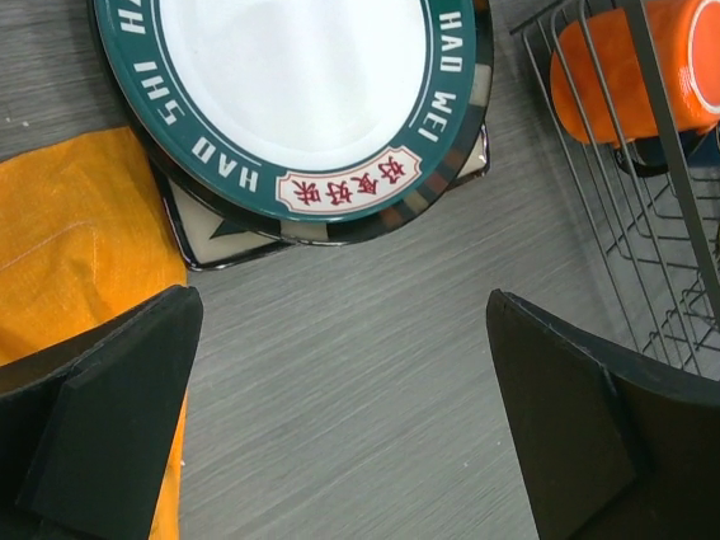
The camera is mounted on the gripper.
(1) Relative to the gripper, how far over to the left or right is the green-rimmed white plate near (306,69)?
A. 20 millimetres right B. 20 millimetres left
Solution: B
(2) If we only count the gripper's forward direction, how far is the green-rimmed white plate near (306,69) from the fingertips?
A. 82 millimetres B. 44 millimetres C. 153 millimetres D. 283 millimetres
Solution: C
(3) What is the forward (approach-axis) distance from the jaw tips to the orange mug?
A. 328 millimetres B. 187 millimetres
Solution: B
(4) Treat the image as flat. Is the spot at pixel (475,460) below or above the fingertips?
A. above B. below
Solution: B
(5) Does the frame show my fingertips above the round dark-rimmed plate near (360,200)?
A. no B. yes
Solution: A
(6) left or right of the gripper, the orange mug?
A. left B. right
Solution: B
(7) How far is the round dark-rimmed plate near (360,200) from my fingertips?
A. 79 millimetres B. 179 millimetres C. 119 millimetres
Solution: C
